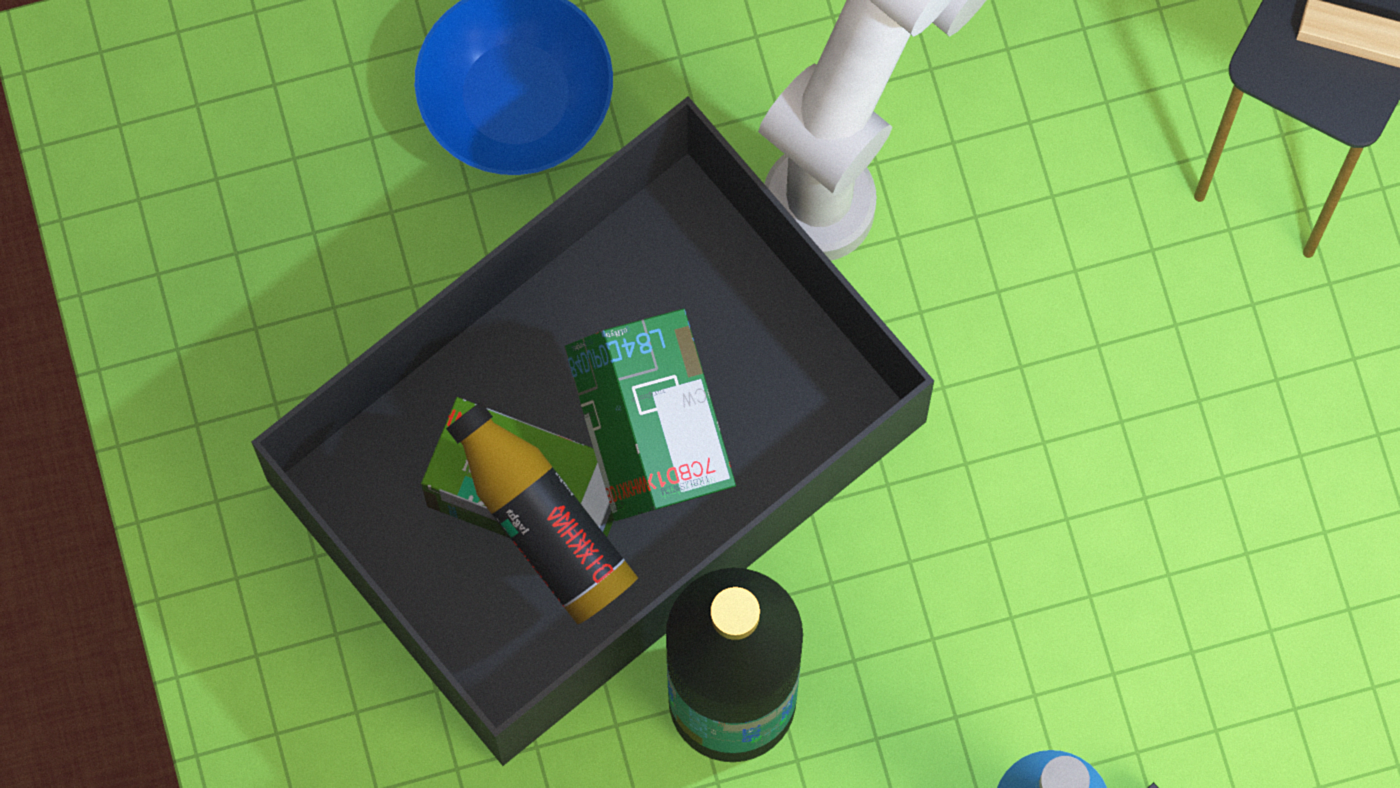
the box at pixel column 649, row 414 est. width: 0.09 m.
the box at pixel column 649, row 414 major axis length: 0.12 m.
